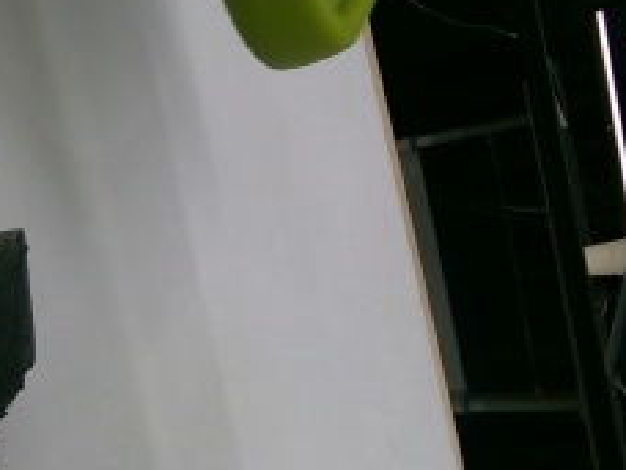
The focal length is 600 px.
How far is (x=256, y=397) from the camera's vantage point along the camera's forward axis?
0.221m

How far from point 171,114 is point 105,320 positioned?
2.91 inches

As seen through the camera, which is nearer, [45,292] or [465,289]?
[45,292]

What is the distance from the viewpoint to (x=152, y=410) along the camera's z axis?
0.169 meters

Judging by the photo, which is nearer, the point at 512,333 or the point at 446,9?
the point at 446,9

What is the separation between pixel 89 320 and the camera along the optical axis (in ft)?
0.495

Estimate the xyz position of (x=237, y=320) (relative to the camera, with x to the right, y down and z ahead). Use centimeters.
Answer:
(-2.8, 3.1, 21.6)

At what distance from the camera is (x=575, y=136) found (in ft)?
4.292

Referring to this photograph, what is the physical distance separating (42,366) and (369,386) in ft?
0.701

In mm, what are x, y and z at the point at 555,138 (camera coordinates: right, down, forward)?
(417, -168, 1065)

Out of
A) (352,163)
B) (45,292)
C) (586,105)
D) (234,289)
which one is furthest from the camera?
(586,105)

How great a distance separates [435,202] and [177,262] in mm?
1568

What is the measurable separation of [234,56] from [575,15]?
1.177 meters

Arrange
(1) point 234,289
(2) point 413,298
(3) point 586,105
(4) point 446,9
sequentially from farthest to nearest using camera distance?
(4) point 446,9, (3) point 586,105, (2) point 413,298, (1) point 234,289

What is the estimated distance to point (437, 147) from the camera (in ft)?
5.361

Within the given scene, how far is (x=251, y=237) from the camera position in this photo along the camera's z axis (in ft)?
0.759

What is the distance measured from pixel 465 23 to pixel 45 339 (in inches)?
56.46

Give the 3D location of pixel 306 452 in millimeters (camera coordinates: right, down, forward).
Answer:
(-4, 88, 248)

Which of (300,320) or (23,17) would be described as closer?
(23,17)

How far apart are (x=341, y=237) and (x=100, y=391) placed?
0.182 metres

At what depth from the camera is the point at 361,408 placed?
0.308 metres

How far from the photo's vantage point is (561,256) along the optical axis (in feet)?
3.789

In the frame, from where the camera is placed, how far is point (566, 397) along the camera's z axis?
5.791 ft
